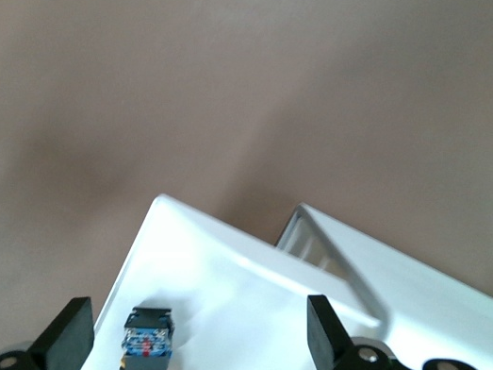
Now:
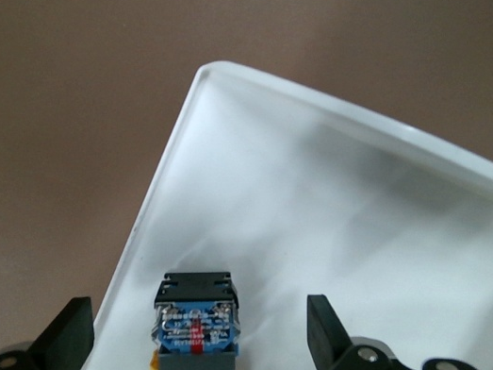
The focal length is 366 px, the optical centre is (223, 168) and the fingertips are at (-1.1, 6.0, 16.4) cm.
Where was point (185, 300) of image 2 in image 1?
[140, 327]
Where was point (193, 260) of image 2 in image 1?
[150, 300]
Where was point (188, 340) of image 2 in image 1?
[141, 349]
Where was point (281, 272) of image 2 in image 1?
[201, 310]
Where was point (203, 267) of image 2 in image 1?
[155, 305]
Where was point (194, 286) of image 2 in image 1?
[147, 318]
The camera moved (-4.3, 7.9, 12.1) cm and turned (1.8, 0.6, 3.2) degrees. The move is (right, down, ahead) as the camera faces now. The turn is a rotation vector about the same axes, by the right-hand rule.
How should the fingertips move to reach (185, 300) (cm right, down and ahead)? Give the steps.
In image 1: (140, 327)
Lens distortion: small
With the camera's turn undone = (140, 327) rotated by (-1.8, -0.6, -3.2) degrees = (144, 346)
Shift in y = 346 - 300 = 46 px
Pixels from centre = 346 - 168 = 178 px
Depth = (focal length · move down - pixels from centre · move ahead) / shift = (366 · 7.9 - 178 · 12.1) / 46 = (2891.4 - 2153.8) / 46 = 737.6 / 46 = 16.0 cm
Right of the camera = (x - centre x) · depth / focal length = (185 - 223) · 16.0 / 366 = -1.7 cm
Down from the camera = (y - centre y) · depth / focal length = (300 - 168) · 16.0 / 366 = 5.8 cm
Offset = (right, down, depth) - fingertips = (-1.7, 5.8, 16.0) - (-1.1, 6.0, 16.4) = (-0.6, -0.2, -0.4) cm
Between the fingers? yes
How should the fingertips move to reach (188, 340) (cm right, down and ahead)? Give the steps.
In image 1: (141, 349)
Lens distortion: small
With the camera's turn undone = (141, 349) rotated by (-1.8, -0.6, -3.2) degrees = (146, 368)
Shift in x = 146 - 188 = -42 px
Pixels from centre = 146 - 223 = -77 px
Depth = (focal length · move right - pixels from centre · move ahead) / shift = (366 · (-4.3) - (-77) · 12.1) / (-42) = (-1573.8 - (-931.7)) / (-42) = -642.1 / (-42) = 15.3 cm
Right of the camera = (x - centre x) · depth / focal length = (188 - 223) · 15.3 / 366 = -1.5 cm
Down from the camera = (y - centre y) · depth / focal length = (340 - 168) · 15.3 / 366 = 7.2 cm
Offset = (right, down, depth) - fingertips = (-1.5, 7.2, 15.3) - (-1.1, 6.0, 16.4) = (-0.4, 1.2, -1.1) cm
Between the fingers? maybe
